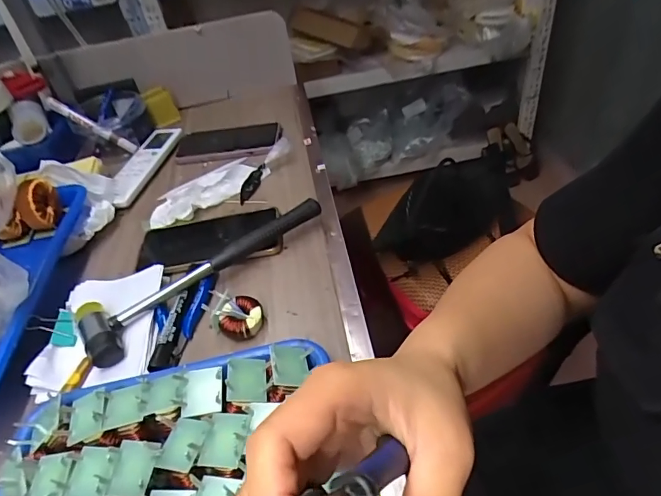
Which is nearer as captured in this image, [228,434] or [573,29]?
[228,434]

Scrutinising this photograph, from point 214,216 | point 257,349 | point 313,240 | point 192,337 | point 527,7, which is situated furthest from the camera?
point 527,7

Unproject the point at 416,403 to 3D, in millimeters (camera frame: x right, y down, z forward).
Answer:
(34, 61, 174)

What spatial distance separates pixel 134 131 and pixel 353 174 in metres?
0.95

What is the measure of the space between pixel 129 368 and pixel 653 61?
119.3cm

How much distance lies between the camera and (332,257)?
0.47m

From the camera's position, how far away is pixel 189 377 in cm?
33.7

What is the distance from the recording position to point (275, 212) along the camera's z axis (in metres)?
0.55

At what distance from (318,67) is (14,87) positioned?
858 mm

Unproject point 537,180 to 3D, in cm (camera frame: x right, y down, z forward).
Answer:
(72.5, -23.4, 155.3)

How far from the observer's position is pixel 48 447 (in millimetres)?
325

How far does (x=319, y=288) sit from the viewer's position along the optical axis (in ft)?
1.46

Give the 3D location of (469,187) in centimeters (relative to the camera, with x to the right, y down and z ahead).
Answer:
(22.9, -10.0, 72.9)

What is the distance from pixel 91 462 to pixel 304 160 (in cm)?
44.1

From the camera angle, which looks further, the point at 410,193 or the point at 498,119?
the point at 498,119

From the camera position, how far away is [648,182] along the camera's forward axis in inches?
11.79

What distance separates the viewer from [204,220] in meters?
0.54

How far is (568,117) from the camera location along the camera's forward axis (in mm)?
1480

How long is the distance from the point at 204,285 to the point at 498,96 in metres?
1.41

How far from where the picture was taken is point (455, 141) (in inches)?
63.02

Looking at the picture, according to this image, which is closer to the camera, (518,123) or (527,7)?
(527,7)

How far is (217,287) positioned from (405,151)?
4.079ft

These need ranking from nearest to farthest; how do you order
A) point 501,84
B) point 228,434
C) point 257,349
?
point 228,434 < point 257,349 < point 501,84
